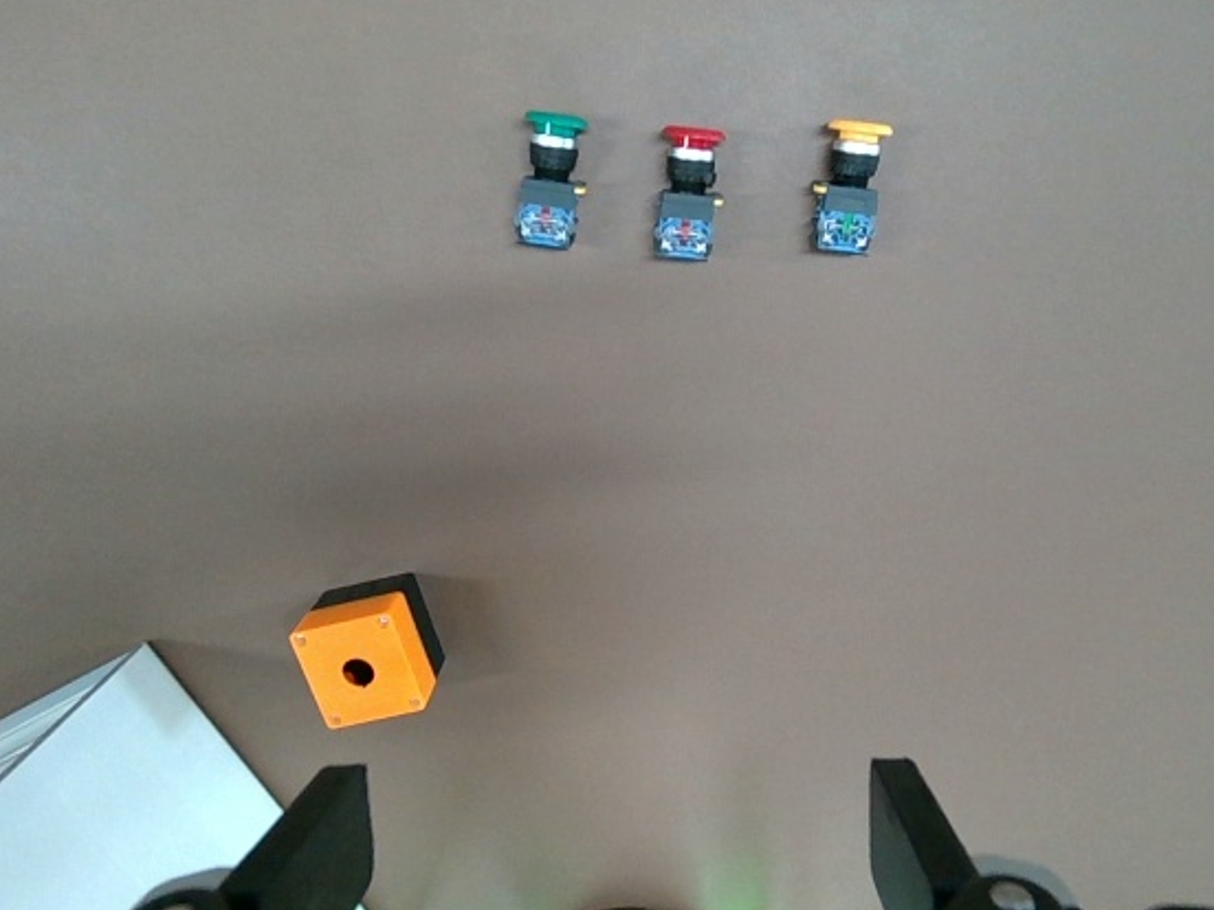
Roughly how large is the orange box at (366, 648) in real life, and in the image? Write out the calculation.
True size ~ 9.7 cm
Edge pixels: (344, 587), (392, 715)
Apparent size = sqrt((392 - 344)**2 + (715 - 587)**2) = 137 px
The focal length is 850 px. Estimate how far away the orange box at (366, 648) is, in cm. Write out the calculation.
Depth = focal length * true size / apparent size = 850 * 9.7 / 137 = 60.2 cm
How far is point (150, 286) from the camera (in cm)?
54.9
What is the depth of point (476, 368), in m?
0.57
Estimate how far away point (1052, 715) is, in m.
0.67
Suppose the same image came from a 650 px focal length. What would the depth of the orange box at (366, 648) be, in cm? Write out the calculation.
Depth = focal length * true size / apparent size = 650 * 9.7 / 137 = 46.0 cm
